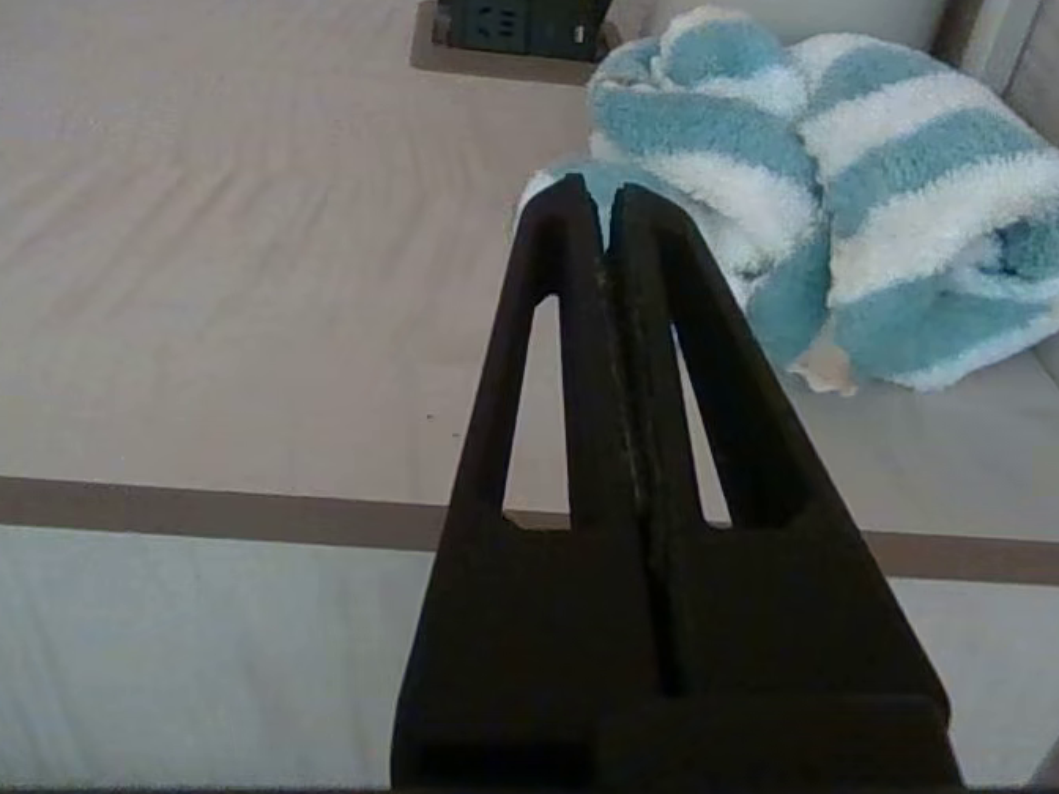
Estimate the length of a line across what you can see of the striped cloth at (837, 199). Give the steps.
True size ≈ 21.8 cm
Endpoints: (607, 58), (1056, 333)
Apparent size = √((1056 − 607)² + (333 − 58)²) = 527 px
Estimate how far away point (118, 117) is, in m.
0.521
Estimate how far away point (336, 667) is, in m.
0.353
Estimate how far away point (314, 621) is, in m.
0.339
